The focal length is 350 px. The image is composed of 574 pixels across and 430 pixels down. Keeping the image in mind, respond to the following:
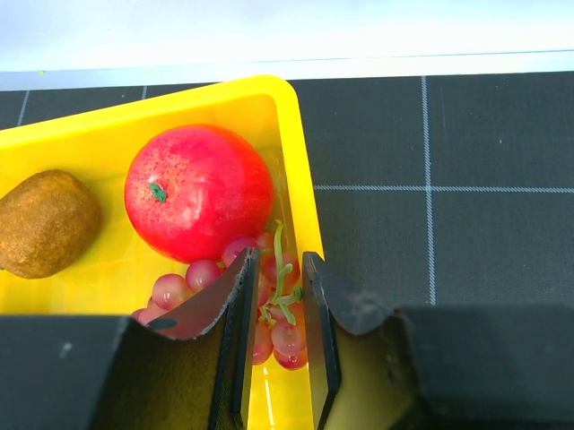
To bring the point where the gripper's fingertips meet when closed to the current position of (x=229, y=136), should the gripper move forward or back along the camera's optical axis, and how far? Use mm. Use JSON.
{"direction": "forward", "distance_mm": 32}

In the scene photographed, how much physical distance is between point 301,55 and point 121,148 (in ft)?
0.46

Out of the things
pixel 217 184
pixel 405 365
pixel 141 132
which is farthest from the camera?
pixel 141 132

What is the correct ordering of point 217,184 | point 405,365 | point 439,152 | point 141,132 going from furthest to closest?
1. point 439,152
2. point 141,132
3. point 217,184
4. point 405,365

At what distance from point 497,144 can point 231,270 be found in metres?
0.20

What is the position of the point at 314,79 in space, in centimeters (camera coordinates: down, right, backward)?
(-10.0, 1.9, -25.6)

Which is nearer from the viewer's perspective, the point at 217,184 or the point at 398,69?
the point at 217,184

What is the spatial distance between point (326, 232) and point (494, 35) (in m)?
0.17

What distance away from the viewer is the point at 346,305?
8.7 centimetres

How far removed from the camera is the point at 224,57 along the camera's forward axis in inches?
10.58

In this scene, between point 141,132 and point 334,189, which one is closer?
point 141,132

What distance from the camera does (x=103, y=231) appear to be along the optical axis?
0.24 m

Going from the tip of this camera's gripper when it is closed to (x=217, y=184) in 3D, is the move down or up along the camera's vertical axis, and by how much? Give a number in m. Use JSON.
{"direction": "up", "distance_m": 0.033}

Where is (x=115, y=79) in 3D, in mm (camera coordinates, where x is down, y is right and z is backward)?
(-112, -141, -285)

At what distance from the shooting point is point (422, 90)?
0.24 metres

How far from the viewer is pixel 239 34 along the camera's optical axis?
269 mm

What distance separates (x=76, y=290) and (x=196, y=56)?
0.631ft

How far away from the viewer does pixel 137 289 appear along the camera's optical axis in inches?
9.00

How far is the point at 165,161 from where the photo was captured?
0.557ft

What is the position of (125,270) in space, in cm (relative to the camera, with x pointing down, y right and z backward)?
(3.6, -10.8, -23.3)

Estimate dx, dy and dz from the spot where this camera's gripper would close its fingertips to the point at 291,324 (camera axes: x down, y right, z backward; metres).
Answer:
(0.029, 0.005, -0.006)

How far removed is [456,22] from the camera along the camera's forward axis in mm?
233

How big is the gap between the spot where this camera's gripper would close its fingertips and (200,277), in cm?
4.5

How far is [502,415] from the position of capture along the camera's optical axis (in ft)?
0.10

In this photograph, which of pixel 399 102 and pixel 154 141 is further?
pixel 399 102

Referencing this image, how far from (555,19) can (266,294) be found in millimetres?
245

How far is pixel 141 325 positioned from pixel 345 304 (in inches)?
2.32
